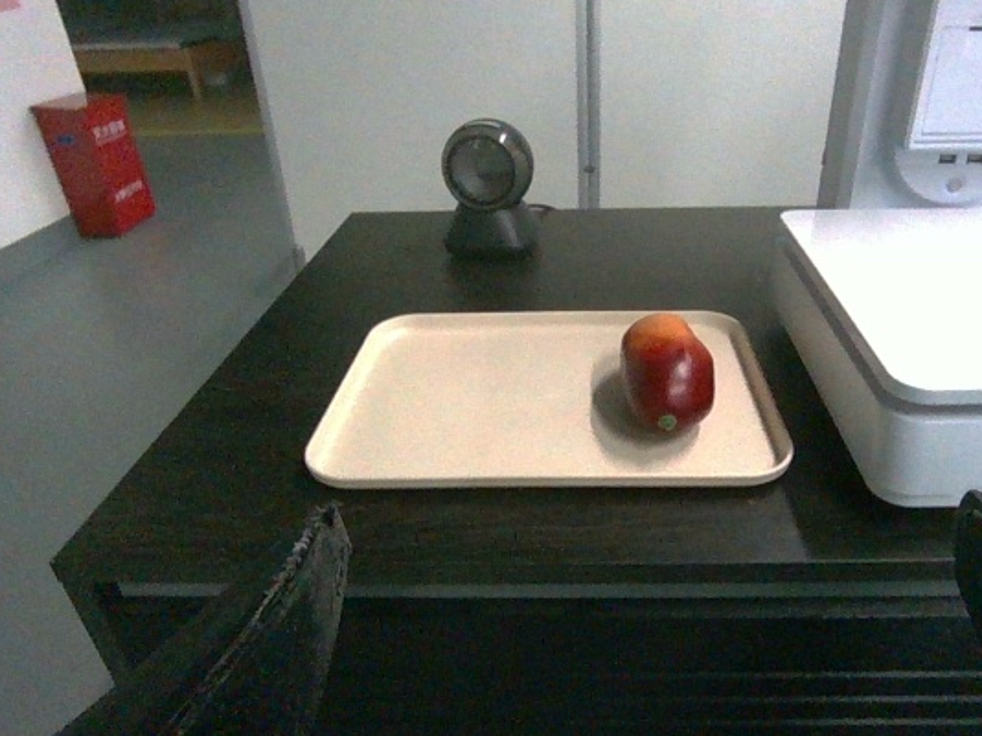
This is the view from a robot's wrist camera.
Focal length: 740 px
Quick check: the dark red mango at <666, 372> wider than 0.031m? yes
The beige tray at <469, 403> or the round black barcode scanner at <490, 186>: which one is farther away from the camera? The round black barcode scanner is deeper.
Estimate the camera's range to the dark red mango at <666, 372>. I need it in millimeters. About 460mm.
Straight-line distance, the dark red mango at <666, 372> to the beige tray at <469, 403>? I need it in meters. Somewhere around 0.147m.
